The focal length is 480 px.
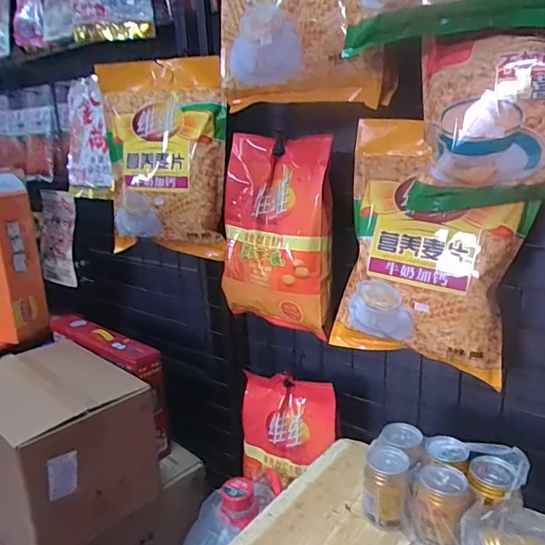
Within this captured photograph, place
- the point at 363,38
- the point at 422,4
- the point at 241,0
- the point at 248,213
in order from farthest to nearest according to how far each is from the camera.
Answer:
the point at 248,213 → the point at 241,0 → the point at 363,38 → the point at 422,4

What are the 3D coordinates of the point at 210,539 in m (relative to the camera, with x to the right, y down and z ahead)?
(-0.116, 0.499, 0.899)

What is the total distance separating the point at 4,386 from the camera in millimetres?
1113

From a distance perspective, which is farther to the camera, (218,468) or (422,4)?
(218,468)

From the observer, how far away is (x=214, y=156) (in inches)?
36.81

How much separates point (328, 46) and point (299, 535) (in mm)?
696

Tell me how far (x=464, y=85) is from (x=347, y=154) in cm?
24.2

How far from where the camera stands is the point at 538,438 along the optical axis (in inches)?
29.28

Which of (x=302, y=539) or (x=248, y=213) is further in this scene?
(x=248, y=213)

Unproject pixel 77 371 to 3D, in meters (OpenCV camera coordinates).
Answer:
(-0.496, 0.251, 1.225)

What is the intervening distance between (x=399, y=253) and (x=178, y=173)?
18.50 inches

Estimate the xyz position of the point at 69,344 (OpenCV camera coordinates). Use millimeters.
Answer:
(-518, 185, 1230)

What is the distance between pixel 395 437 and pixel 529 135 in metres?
0.452

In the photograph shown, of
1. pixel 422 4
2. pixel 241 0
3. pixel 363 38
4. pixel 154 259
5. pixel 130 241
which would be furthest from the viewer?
pixel 154 259

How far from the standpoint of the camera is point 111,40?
1.027 m

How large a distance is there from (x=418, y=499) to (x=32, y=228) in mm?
1178

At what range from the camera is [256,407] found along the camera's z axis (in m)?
1.018

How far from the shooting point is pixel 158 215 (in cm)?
98.4

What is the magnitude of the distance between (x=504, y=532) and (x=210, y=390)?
76.8cm

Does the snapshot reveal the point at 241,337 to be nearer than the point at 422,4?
No

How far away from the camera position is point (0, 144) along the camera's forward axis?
1641mm

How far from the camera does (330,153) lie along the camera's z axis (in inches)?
32.09

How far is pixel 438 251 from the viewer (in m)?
0.705
